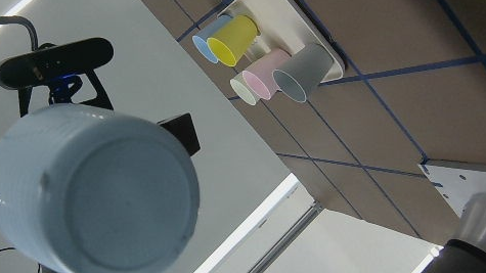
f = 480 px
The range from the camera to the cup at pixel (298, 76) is 31in.
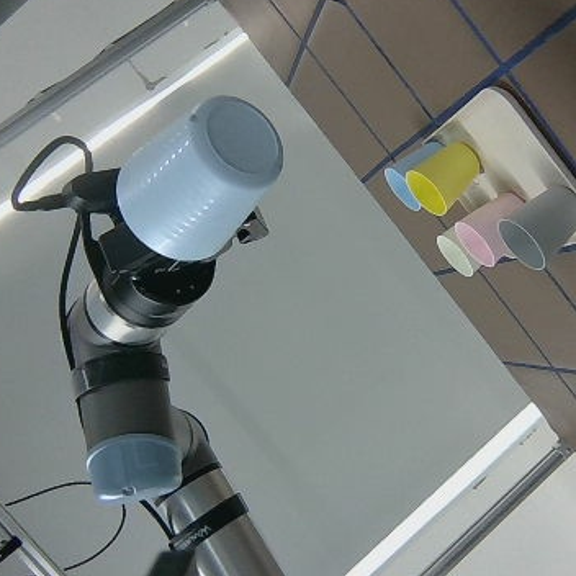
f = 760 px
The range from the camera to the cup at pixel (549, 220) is 34in.
